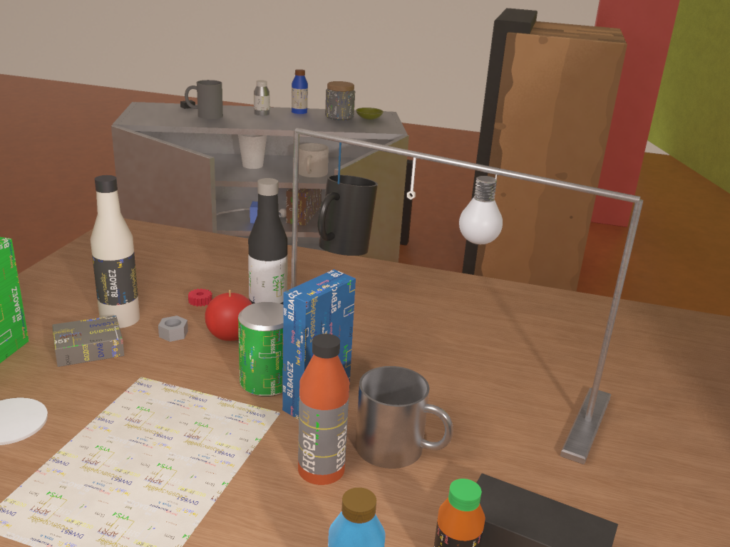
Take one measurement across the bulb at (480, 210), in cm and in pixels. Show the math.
Actual size: about 8.3 cm
Edge pixels: (480, 176), (480, 243)
Apparent size = 243 - 176 = 67 px
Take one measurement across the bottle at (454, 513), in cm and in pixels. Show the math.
Actual size: about 4.4 cm
Edge pixels: (438, 511), (484, 517)
Apparent size = sqrt((484 - 438)^2 + (517 - 511)^2) = 46 px
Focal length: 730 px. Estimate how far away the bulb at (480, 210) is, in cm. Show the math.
Distance = focal length * actual size / apparent size = 730 * 8.3 / 67 = 90.4 cm
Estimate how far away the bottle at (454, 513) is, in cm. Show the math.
Distance = focal length * actual size / apparent size = 730 * 4.4 / 46 = 69.8 cm
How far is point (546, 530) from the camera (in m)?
0.732
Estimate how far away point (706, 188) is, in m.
4.266
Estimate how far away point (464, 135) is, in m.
5.026
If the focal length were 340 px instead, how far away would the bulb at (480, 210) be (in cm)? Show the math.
Distance = focal length * actual size / apparent size = 340 * 8.3 / 67 = 42.1 cm
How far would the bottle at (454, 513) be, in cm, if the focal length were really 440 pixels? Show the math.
Distance = focal length * actual size / apparent size = 440 * 4.4 / 46 = 42.1 cm
